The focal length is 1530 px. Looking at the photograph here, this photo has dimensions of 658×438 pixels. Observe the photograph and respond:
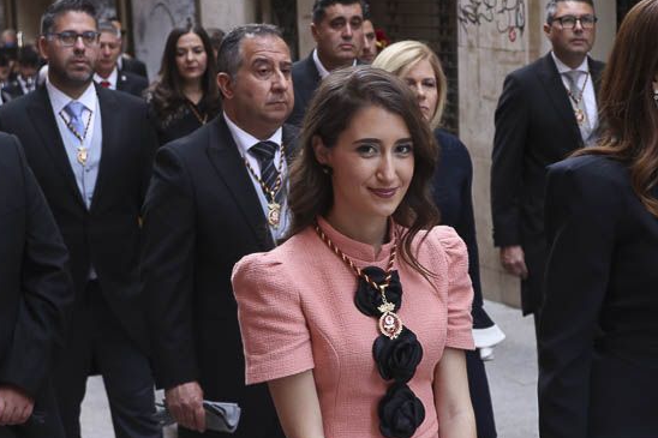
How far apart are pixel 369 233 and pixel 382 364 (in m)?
0.27

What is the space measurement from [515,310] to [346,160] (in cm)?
770

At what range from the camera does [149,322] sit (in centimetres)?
456

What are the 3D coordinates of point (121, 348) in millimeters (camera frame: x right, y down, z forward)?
(-807, 506, 6008)

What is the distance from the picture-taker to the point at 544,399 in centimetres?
331

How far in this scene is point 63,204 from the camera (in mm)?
5831

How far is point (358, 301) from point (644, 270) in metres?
0.64

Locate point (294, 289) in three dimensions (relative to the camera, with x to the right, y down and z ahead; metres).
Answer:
(-0.07, 0.14, 3.05)

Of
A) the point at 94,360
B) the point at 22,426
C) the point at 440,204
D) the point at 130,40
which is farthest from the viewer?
the point at 130,40

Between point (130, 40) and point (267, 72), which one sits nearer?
point (267, 72)

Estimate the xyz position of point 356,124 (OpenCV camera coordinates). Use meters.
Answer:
(0.05, -0.19, 3.09)

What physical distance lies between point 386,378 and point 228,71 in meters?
1.79

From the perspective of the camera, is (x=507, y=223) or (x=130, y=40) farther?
(x=130, y=40)

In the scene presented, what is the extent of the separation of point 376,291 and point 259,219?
1490mm

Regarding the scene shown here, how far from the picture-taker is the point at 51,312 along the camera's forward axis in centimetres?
400

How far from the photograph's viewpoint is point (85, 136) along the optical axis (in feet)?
19.4

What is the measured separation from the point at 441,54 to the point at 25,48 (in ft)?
13.5

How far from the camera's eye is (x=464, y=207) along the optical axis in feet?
16.2

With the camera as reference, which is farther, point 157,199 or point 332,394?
point 157,199

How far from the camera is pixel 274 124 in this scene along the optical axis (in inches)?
181

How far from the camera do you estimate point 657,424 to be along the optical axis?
10.7 feet

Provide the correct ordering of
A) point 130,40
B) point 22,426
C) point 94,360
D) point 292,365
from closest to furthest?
point 292,365 < point 22,426 < point 94,360 < point 130,40

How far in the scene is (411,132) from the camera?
3.14 metres
